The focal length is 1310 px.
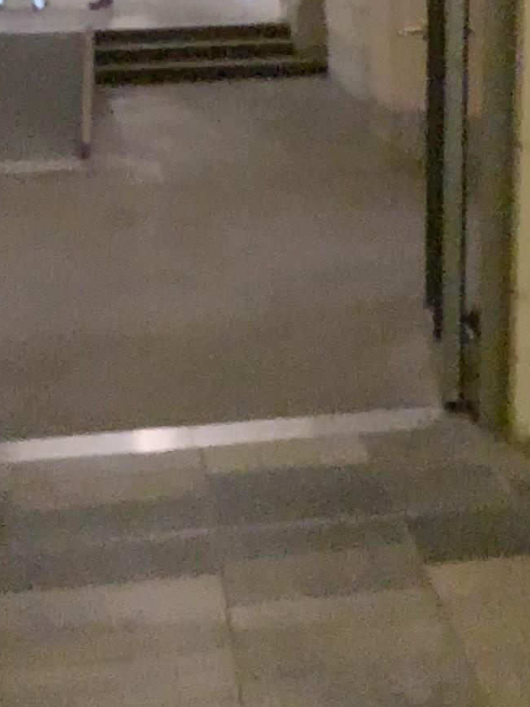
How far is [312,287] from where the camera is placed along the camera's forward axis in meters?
4.98

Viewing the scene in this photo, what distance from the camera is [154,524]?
10.6ft

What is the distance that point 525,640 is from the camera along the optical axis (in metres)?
2.69

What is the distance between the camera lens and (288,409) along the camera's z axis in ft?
12.8

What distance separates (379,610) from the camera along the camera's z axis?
282 centimetres

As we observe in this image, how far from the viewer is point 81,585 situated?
2959mm

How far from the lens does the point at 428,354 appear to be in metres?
4.26
